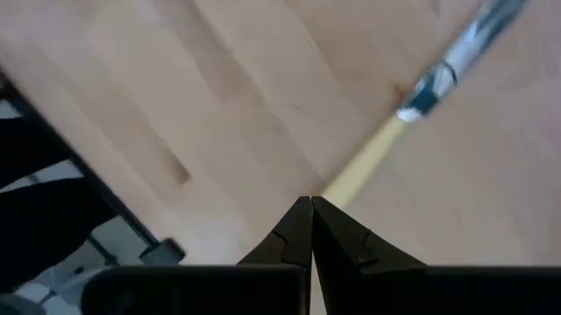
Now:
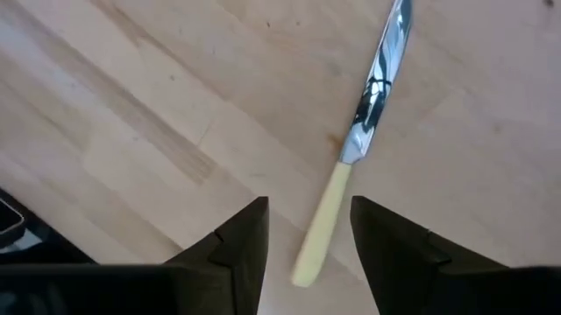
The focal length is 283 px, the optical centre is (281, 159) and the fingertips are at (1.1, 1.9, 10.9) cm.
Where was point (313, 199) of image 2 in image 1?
[349, 150]
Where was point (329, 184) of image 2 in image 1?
[373, 138]
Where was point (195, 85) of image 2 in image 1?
out of view
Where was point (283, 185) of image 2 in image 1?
[320, 125]
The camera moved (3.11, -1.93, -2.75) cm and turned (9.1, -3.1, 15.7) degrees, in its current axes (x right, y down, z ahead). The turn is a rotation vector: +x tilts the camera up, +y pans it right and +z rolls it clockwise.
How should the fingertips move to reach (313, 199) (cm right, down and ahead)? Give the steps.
Match in image 1: (349, 150)
Lens distortion: small
Without the rotation = (349, 150) rotated by (-9.1, 3.1, -15.7) degrees = (367, 174)
Shift in x = 367 - 313 = 54 px
Pixels from centre = 367 - 281 = 86 px
Depth = (focal length × move right - pixels from centre × move ahead) / shift = (283 × 3.11 - 86 × (-2.75)) / 54 = (880.13 - (-236.5)) / 54 = 1116.63 / 54 = 20.7 cm
Right of the camera = (x - centre x) × depth / focal length = (313 - 281) × 20.7 / 283 = 2.3 cm
Down from the camera = (y - centre y) × depth / focal length = (199 - 159) × 20.7 / 283 = 2.9 cm
Offset = (right, down, depth) - fingertips = (2.3, 2.9, 20.7) - (1.1, 1.9, 10.9) = (1.2, 1.0, 9.8) cm
Is that point where the fingertips would close? no
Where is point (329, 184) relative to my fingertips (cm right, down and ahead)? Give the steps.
Match in image 1: (373, 138)
Lens distortion: small
Without the rotation = (373, 138) rotated by (-9.1, 3.1, -15.7) degrees = (386, 156)
Shift in x = 386 - 329 = 57 px
Pixels from centre = 386 - 281 = 105 px
Depth = (focal length × move right - pixels from centre × move ahead) / shift = (283 × 3.11 - 105 × (-2.75)) / 57 = (880.13 - (-288.75)) / 57 = 1168.88 / 57 = 20.5 cm
Right of the camera = (x - centre x) × depth / focal length = (329 - 281) × 20.5 / 283 = 3.5 cm
Down from the camera = (y - centre y) × depth / focal length = (184 - 159) × 20.5 / 283 = 1.8 cm
Offset = (right, down, depth) - fingertips = (3.5, 1.8, 20.5) - (1.1, 1.9, 10.9) = (2.4, -0.1, 9.6) cm
Is that point where the fingertips would close? no
